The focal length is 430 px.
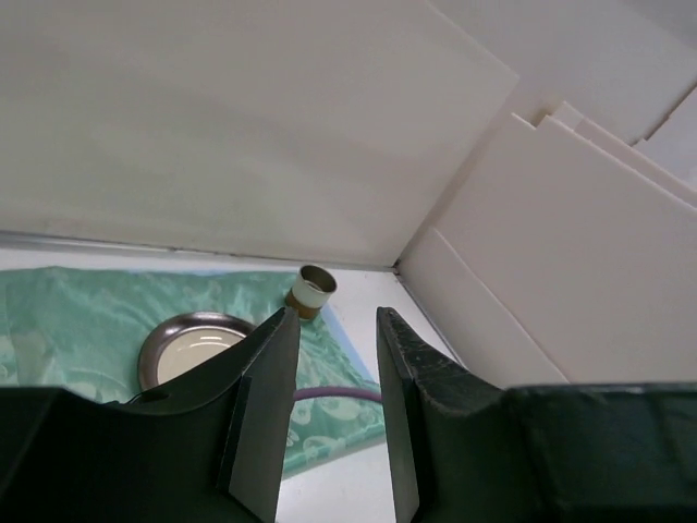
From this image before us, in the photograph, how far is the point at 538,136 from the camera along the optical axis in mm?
911

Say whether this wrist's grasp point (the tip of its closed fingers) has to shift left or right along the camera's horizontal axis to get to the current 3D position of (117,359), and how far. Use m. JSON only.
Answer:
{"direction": "left", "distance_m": 0.296}

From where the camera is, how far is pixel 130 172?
0.644 m

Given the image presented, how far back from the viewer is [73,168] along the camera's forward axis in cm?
59.9

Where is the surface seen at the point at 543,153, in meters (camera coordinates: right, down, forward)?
(0.409, -0.244, 0.901)

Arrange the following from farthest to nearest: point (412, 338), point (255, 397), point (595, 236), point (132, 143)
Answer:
point (595, 236) > point (132, 143) > point (412, 338) > point (255, 397)

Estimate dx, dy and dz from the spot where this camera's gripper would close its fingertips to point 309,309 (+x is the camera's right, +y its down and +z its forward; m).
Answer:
(-0.071, 0.061, 0.631)

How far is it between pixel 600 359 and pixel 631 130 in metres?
0.825

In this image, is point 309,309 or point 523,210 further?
point 523,210

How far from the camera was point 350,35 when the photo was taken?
0.662m

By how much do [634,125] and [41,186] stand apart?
1.468 meters

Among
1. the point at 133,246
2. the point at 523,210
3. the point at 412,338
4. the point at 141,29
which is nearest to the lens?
the point at 412,338

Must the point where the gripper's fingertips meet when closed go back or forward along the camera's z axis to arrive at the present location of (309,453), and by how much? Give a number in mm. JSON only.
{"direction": "forward", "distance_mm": 430}

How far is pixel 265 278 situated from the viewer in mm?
792

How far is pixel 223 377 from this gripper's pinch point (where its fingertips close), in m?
0.068

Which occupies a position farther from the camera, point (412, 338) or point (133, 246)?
point (133, 246)

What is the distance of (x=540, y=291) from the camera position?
89.7 cm

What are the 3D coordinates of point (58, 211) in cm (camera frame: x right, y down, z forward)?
(-44.0, -8.4, 63.2)

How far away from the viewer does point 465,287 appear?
1033 millimetres

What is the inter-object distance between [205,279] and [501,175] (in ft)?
2.244

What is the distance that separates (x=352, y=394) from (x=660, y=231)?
1.991 feet

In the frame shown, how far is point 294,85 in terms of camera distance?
674 millimetres

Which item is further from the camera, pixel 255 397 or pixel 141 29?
pixel 141 29

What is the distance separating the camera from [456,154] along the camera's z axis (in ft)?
3.246

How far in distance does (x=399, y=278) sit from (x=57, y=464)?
1106 millimetres

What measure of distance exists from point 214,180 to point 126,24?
26.4cm

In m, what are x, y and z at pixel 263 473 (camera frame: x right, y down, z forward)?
(-0.020, 0.045, 0.094)
